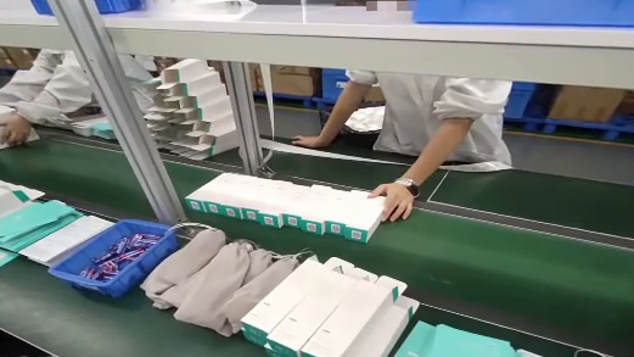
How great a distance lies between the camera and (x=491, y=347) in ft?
1.584

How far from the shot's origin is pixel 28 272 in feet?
2.365

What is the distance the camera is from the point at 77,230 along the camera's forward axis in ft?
2.550

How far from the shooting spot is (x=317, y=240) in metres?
0.808

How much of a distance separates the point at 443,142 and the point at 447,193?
0.691 ft

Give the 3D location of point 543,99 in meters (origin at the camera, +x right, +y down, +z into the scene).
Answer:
(1.850, -0.825, 3.343)

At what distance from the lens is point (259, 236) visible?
856 mm

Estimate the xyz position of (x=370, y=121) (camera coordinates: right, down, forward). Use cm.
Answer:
(22.7, -30.5, 172.0)

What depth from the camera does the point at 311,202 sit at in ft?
2.828

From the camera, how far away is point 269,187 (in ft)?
3.064

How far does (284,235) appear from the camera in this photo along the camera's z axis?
83.0 centimetres

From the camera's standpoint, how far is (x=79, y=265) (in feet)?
2.230

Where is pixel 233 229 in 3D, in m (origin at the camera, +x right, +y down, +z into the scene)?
(-0.198, 0.163, 0.888)
